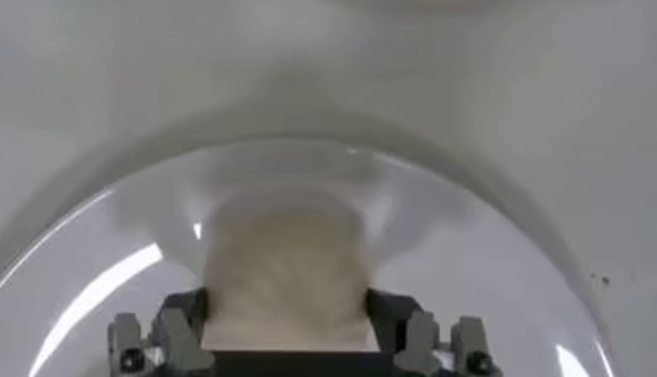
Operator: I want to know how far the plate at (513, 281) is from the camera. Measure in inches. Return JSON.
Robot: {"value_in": 10}
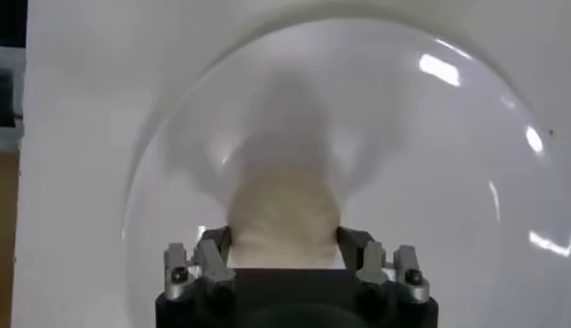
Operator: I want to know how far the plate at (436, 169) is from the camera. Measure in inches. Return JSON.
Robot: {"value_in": 11}
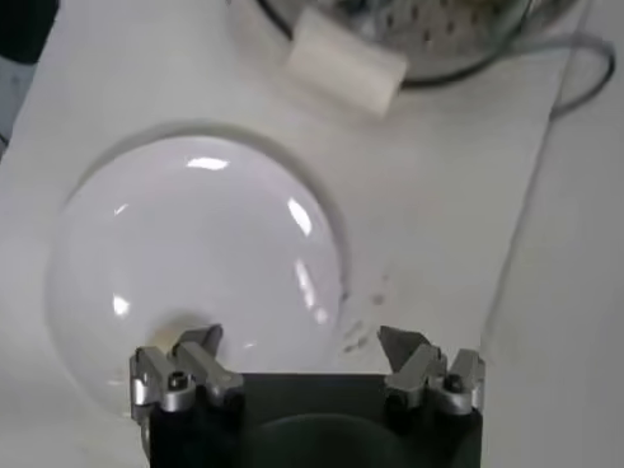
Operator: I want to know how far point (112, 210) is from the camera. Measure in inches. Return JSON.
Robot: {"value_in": 16}
